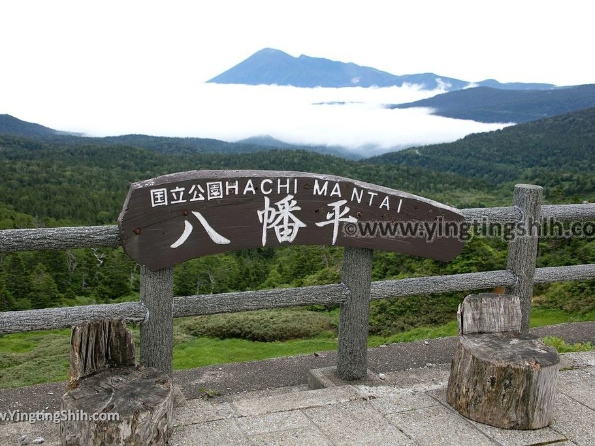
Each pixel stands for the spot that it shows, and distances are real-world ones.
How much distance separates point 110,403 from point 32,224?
2522cm

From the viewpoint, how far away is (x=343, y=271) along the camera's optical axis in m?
3.75

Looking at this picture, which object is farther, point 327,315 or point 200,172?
point 327,315

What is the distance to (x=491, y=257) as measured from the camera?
8.67m

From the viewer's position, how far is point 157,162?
64.6 meters

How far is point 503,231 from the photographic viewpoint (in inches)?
207

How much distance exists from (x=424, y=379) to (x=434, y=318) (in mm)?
4369

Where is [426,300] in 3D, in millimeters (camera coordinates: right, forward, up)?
(1845, 8382, -1116)

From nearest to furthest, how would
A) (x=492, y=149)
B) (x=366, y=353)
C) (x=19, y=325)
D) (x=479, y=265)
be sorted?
(x=19, y=325) → (x=366, y=353) → (x=479, y=265) → (x=492, y=149)

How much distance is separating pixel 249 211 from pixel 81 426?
1.40 metres

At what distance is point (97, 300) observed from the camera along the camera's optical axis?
14.9 m

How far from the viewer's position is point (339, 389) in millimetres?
3562

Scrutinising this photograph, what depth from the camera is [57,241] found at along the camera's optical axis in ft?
9.86

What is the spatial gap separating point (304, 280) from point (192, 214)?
30.2 feet

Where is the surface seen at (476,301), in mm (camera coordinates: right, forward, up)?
(1043, 3412, -457)

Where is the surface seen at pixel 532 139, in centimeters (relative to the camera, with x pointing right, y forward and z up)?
(2848, 7102, 1013)

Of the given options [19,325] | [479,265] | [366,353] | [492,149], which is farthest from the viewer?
[492,149]

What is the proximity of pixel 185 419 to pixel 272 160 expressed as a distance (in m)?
58.5

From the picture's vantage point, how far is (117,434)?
96.2 inches

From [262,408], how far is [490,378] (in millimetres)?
1238

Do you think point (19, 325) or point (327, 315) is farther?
point (327, 315)

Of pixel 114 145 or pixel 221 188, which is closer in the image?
pixel 221 188

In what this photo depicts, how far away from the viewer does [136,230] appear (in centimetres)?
310
